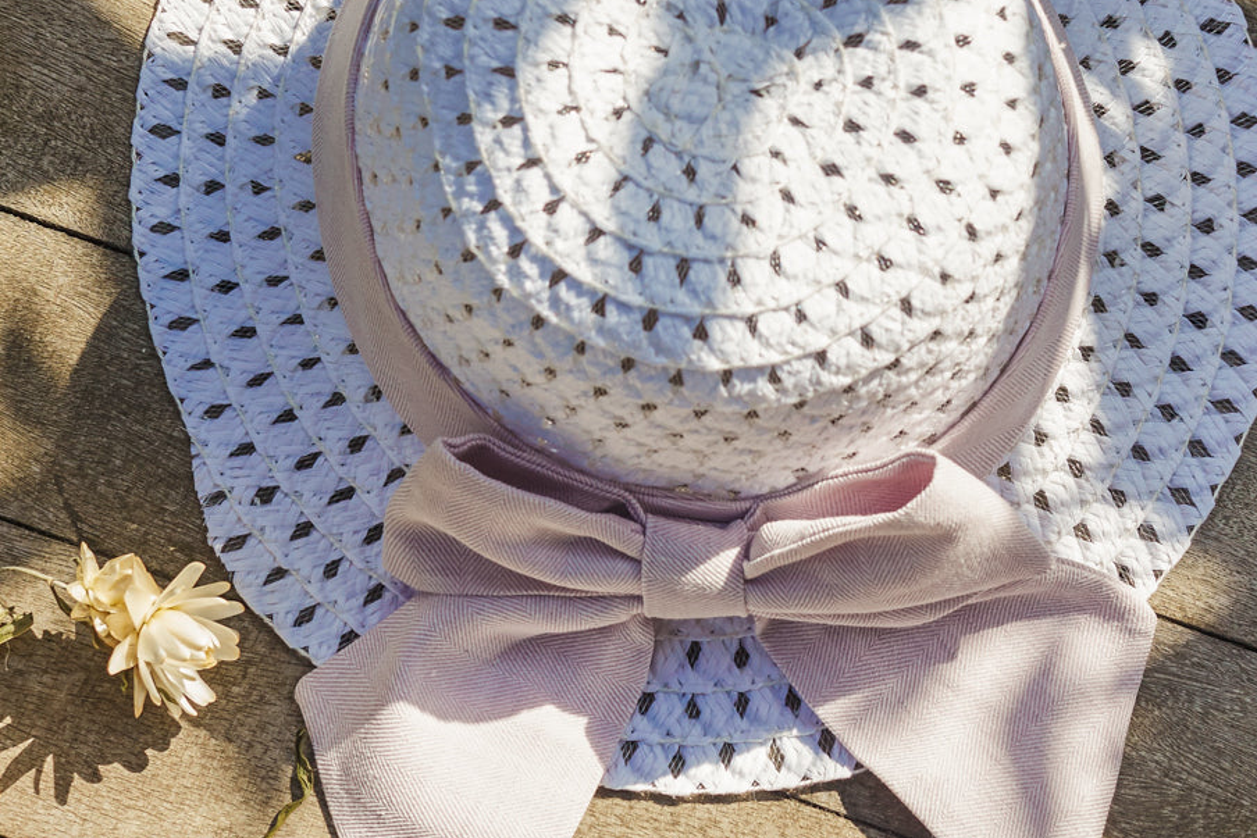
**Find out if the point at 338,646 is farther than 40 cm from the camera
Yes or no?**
yes

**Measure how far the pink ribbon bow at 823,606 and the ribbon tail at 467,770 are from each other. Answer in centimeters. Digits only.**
12.1

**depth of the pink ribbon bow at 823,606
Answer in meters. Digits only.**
0.662

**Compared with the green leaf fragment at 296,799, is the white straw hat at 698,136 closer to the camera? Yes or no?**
yes

